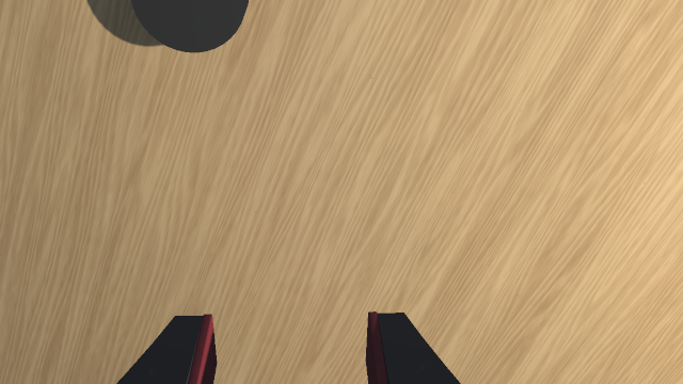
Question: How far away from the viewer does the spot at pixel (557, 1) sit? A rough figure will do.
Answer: About 31 cm.

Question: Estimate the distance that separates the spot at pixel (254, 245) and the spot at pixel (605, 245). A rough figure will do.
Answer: About 22 cm.

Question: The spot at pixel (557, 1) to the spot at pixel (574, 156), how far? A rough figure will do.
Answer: About 9 cm.

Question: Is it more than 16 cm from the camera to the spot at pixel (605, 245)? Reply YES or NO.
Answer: YES.

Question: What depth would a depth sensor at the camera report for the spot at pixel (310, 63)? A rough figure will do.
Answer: About 32 cm.

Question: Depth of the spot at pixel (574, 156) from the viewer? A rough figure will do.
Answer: About 35 cm.

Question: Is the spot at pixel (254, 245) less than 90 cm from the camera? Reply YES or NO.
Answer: YES.

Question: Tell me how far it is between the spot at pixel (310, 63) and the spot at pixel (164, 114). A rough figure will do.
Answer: About 8 cm.

